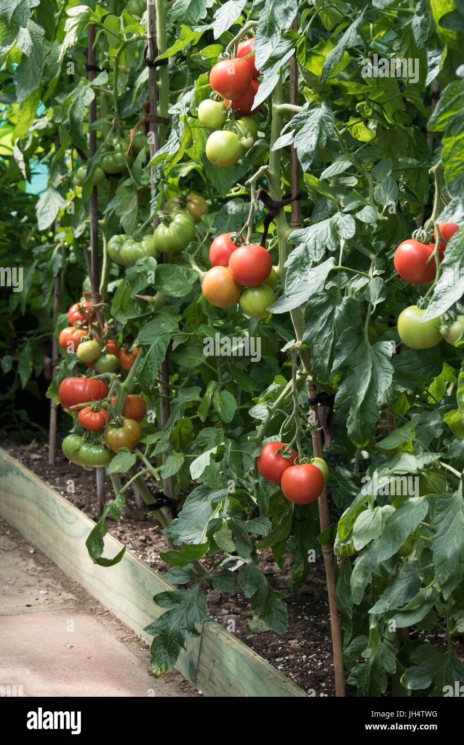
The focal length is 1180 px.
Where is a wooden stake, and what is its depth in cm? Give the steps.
Location: (316, 435)
Edges: (295, 18), (342, 695)
Apparent size = sqrt((342 - 295)**2 + (695 - 18)**2) = 679 px
Real size ~ 108.7 cm
Depth = focal length * real size / apparent size = 1180 * 108.7 / 679 = 188.9 cm
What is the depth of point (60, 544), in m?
2.839
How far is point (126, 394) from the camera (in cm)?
239.9
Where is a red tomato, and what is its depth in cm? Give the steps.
Location: (416, 261)
Edges: (400, 243), (431, 280)
Apparent size = sqrt((431 - 400)**2 + (280 - 243)**2) = 48 px
Real size ~ 6.5 cm
Depth = focal length * real size / apparent size = 1180 * 6.5 / 48 = 159.8 cm
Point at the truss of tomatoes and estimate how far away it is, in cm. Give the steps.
Location: (241, 102)
Edges: (222, 166), (242, 41)
Apparent size = sqrt((242 - 222)**2 + (166 - 41)**2) = 127 px
Real size ~ 19.4 cm
Depth = focal length * real size / apparent size = 1180 * 19.4 / 127 = 180.3 cm
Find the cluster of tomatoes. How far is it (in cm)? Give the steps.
Location: (97, 393)
Edges: (83, 300), (106, 464)
Apparent size = sqrt((106 - 83)**2 + (464 - 300)**2) = 166 px
Real size ~ 33.6 cm
Depth = focal length * real size / apparent size = 1180 * 33.6 / 166 = 238.8 cm
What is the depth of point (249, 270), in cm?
176.7
